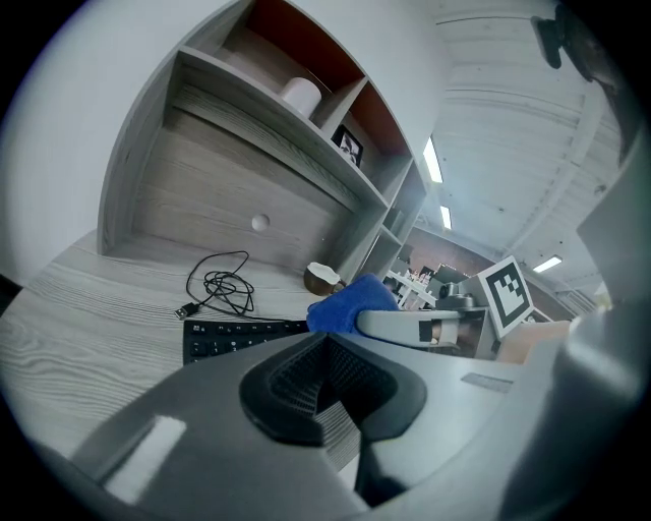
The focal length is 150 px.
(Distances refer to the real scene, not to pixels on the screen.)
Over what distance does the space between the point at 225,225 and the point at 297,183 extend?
0.227 metres

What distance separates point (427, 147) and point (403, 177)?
1.977 meters

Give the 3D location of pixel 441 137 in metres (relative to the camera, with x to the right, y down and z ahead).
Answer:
(1.766, -1.816, 1.620)

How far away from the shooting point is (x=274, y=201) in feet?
1.304

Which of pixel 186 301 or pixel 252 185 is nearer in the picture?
pixel 186 301

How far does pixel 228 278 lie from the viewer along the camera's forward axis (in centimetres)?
27.7

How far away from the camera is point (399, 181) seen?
0.465m

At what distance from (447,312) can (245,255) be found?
0.453 m

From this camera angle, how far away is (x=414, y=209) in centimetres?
65.7

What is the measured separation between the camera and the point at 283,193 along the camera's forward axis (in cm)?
40.1

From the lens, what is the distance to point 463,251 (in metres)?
4.033

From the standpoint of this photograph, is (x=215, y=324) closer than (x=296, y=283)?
Yes

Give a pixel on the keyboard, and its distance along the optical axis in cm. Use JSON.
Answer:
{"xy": [240, 334], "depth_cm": 15.5}

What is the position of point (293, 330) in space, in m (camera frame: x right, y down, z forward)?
(-0.046, 0.106, 0.208)

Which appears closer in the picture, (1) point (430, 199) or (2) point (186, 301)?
(2) point (186, 301)

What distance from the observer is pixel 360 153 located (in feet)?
1.498

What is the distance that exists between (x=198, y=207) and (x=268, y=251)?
0.226 metres

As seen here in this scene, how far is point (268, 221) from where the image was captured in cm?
41.2
